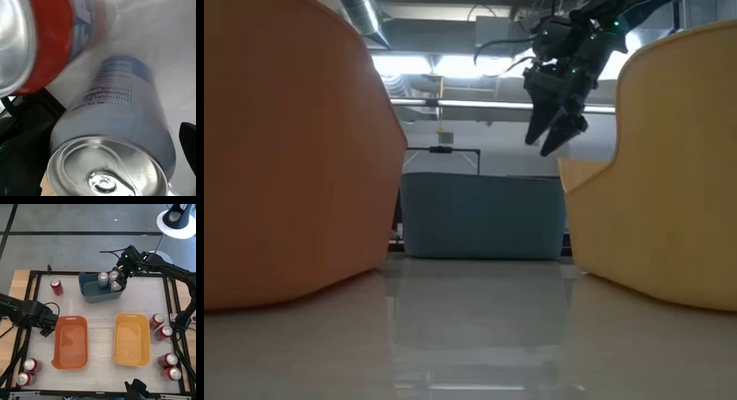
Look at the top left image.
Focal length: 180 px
Input: Up or down in my own frame, to aim at the red soda can at (51, 49)?
A) up
B) down
Output: A) up
Input: The red soda can at (51, 49) sideways from the fingers: how far?
A) 0.027 metres left
B) 0.027 metres right
Output: A) 0.027 metres left
Input: Can you tell how far the red soda can at (51, 49) is from the camera?
A) 0.066 metres
B) 0.094 metres
Output: A) 0.066 metres
